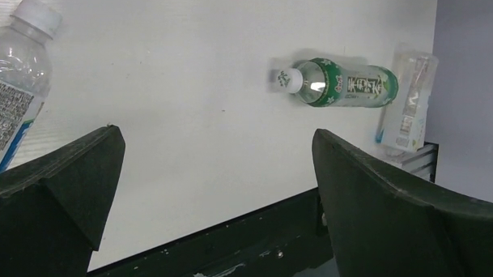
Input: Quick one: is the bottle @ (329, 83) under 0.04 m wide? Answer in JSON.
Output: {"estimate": false}
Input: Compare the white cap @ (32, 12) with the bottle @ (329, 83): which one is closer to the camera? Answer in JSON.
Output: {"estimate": "white cap"}
